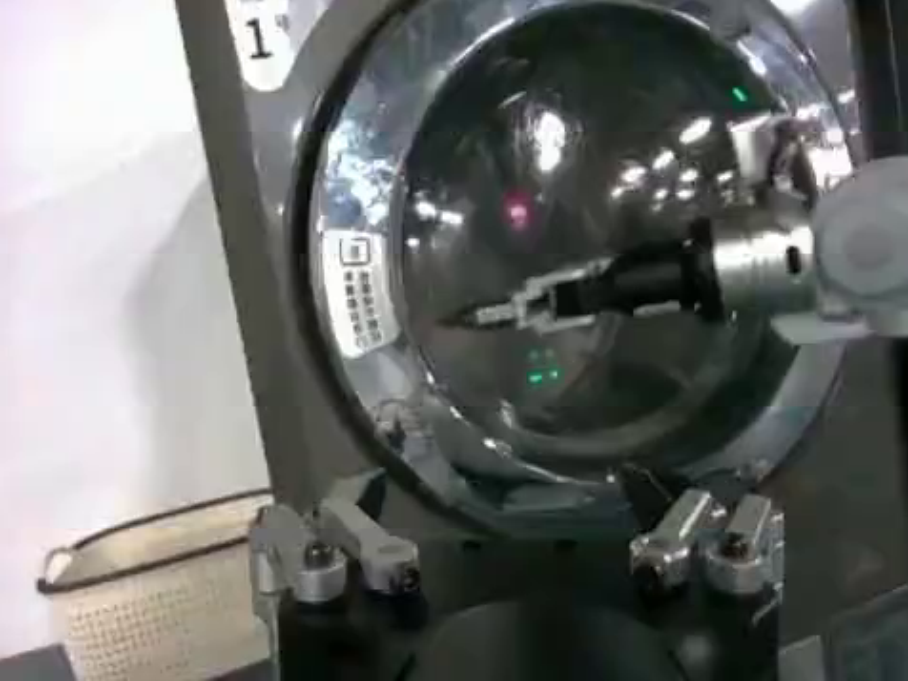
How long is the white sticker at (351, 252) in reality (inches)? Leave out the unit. 4.2
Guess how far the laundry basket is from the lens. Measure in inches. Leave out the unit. 32.9
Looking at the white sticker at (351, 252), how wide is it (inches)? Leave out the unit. 2.1
